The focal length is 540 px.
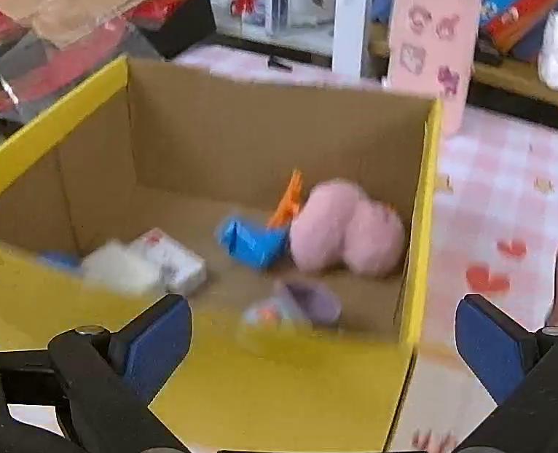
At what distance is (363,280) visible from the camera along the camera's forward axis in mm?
367

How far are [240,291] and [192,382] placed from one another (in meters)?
0.138

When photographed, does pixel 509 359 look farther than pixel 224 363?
No

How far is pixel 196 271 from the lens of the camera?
0.352m

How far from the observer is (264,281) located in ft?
1.210

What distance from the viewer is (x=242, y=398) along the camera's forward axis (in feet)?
0.729

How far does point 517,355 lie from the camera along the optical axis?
9.4cm

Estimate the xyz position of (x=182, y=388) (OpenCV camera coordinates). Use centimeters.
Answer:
(-4.3, 7.2, 23.1)

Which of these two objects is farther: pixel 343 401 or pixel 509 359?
pixel 343 401

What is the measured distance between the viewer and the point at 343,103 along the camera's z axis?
355 mm

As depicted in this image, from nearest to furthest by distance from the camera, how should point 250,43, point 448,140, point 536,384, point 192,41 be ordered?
point 536,384 → point 448,140 → point 192,41 → point 250,43

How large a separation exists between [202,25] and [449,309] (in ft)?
1.828

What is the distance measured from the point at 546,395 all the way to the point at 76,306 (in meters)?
0.192

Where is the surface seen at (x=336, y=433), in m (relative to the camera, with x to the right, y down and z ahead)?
(0.024, 0.090, 0.222)

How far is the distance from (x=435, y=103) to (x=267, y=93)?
114 millimetres

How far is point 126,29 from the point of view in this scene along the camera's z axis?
0.627 metres

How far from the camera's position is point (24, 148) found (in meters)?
0.296

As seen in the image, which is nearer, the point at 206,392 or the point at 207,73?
the point at 206,392

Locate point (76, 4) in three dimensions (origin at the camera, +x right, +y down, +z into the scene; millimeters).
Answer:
(-272, -285, 639)

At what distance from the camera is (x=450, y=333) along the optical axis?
0.332 m

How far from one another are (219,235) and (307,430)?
203 mm

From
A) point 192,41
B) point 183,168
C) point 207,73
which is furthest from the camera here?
point 192,41
